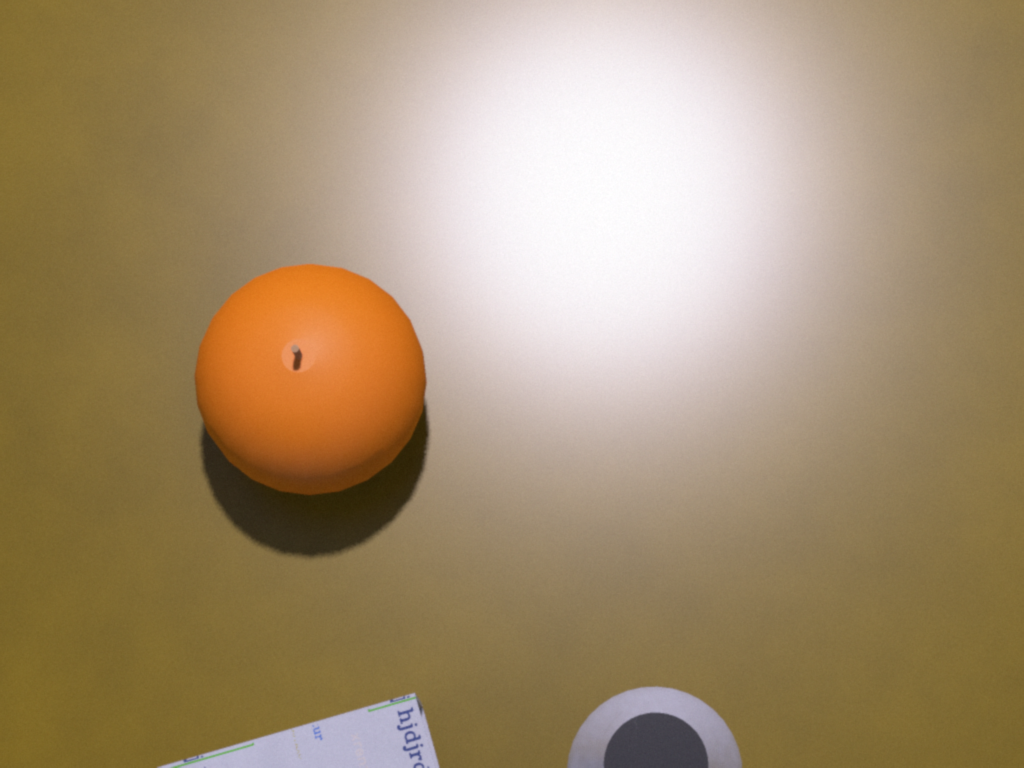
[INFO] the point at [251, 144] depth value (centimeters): 96.5
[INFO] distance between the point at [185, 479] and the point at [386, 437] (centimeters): 8.8
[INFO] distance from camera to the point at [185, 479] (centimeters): 94.1
